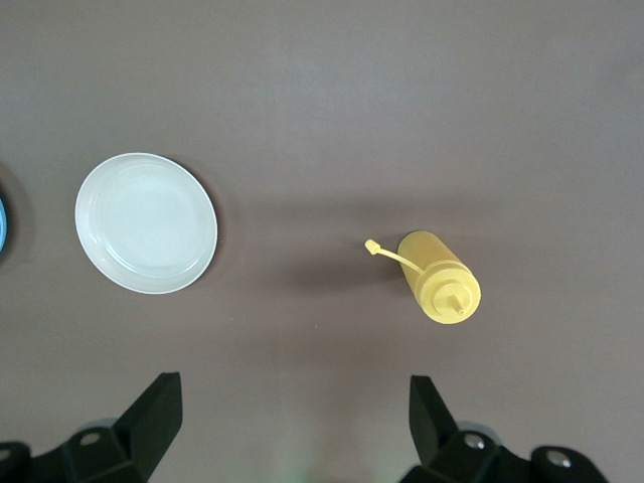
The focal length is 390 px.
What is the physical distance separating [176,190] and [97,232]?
134 mm

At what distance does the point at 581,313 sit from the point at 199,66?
0.63m

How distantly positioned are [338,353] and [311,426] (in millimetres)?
142

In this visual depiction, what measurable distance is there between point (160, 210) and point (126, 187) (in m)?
0.06

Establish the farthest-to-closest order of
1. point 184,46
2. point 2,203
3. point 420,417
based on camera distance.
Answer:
point 2,203 > point 184,46 > point 420,417

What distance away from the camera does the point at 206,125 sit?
51.7 centimetres

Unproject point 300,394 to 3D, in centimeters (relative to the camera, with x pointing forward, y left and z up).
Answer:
(62.1, 3.8, -24.3)

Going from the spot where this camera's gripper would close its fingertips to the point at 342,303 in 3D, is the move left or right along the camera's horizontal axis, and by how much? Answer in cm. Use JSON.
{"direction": "right", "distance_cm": 3.8}

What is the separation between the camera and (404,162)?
1.704 feet

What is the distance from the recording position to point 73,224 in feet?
1.84

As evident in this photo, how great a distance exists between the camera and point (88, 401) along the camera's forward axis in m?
0.64

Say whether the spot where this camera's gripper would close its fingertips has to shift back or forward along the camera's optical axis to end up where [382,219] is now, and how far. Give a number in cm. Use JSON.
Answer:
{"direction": "forward", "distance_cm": 37.7}

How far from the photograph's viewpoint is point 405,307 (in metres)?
0.57

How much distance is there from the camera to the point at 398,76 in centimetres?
49.2

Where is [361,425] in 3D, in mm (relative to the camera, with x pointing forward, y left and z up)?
(631, -61, -296)

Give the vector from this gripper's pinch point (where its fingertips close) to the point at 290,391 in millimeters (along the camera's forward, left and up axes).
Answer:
(456, 44, -178)

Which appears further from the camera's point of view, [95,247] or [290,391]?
[290,391]

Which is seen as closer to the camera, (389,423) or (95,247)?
(95,247)

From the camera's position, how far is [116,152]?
20.94 inches

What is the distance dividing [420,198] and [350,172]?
0.333ft

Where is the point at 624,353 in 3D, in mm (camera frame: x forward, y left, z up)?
(579, -451, -166)

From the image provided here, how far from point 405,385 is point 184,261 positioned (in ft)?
1.27

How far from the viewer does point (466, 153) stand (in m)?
0.51

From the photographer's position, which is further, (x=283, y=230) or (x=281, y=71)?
(x=283, y=230)

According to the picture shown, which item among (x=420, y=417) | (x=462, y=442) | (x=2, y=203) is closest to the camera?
(x=462, y=442)

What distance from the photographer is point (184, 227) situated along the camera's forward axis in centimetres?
55.1

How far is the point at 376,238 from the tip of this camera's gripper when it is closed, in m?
0.40
